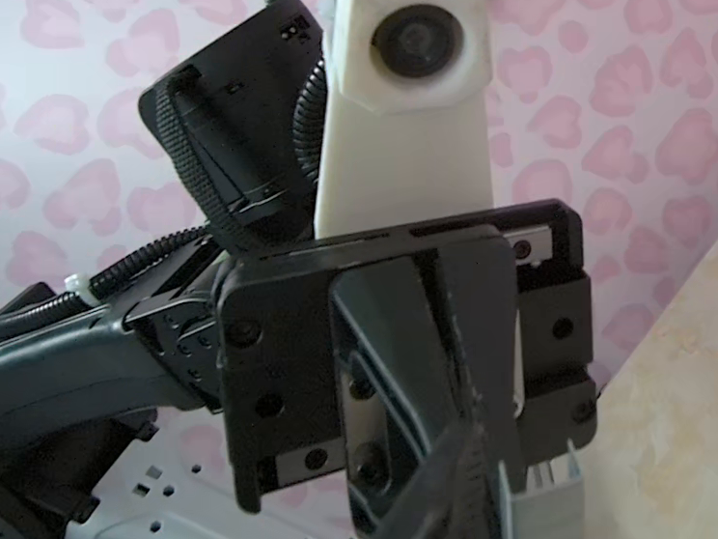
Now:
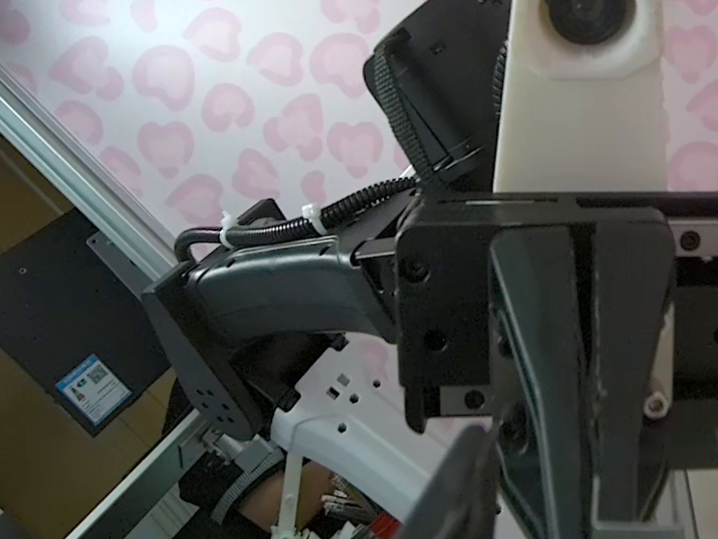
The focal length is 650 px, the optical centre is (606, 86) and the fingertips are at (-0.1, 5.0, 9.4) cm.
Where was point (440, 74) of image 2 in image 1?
[238, 114]
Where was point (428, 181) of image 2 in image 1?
[225, 228]
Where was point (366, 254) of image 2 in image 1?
[138, 315]
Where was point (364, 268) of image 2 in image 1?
[138, 330]
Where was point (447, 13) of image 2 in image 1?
[245, 50]
